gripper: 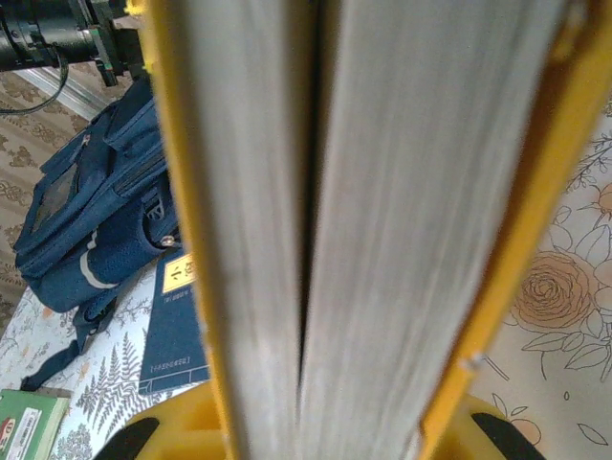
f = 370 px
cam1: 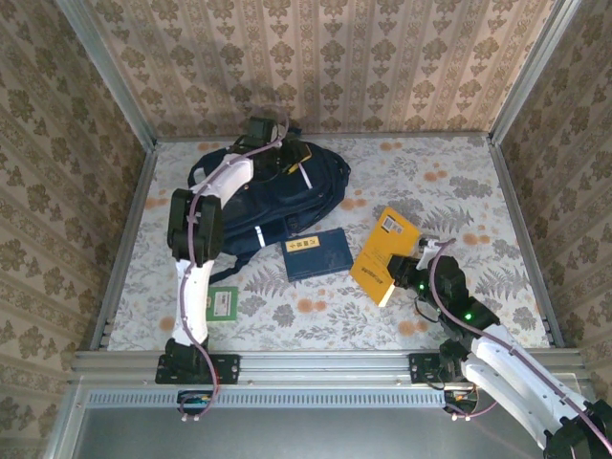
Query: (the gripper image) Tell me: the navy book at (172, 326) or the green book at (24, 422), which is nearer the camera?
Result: navy book
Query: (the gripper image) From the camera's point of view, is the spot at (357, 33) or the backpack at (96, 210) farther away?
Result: backpack at (96, 210)
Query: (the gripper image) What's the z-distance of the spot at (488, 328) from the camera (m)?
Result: 0.048
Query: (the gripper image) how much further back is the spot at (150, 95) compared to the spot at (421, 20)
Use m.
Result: 0.285
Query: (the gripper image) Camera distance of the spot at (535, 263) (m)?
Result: 0.185
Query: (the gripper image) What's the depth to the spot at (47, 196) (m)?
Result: 0.430
